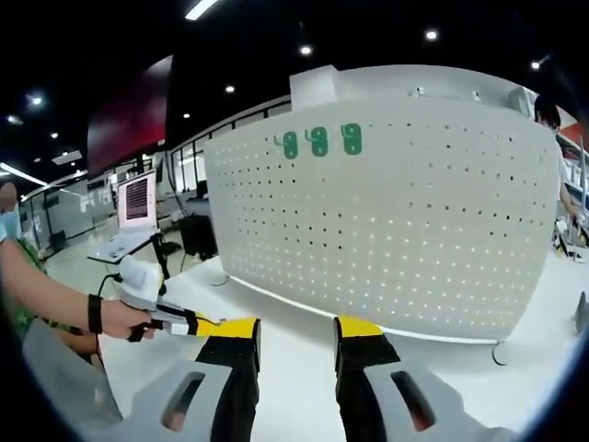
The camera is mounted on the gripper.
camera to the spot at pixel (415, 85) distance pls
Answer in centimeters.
About 167.2 centimeters from the camera.
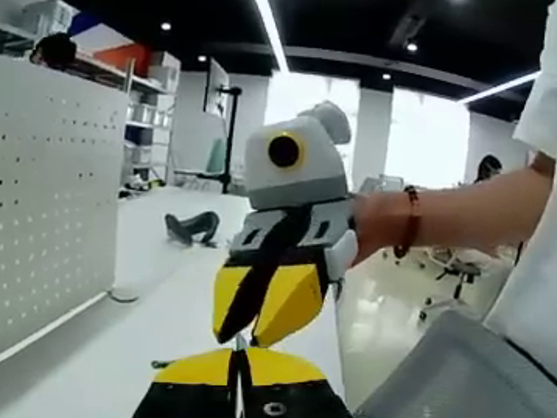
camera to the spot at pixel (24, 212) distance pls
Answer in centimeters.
About 31.4 centimeters from the camera.
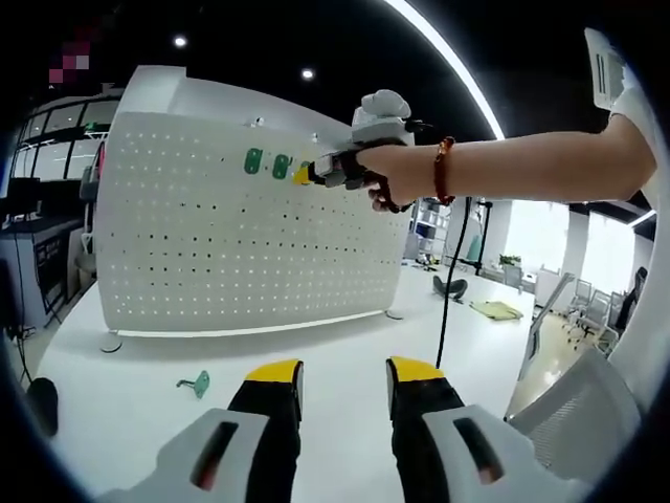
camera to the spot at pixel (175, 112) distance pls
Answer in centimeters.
About 161.8 centimeters from the camera.
